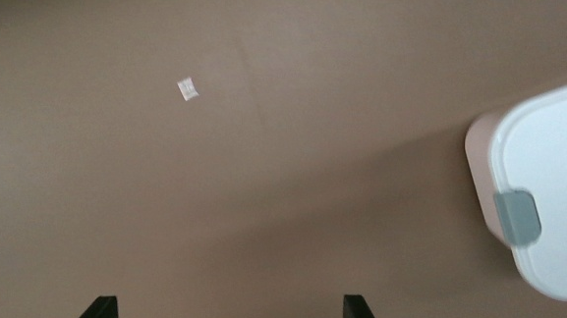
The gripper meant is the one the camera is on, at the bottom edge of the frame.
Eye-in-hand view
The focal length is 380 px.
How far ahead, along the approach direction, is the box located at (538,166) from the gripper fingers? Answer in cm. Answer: Estimated 24.8 centimetres.
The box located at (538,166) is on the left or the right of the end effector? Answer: Hmm, right.
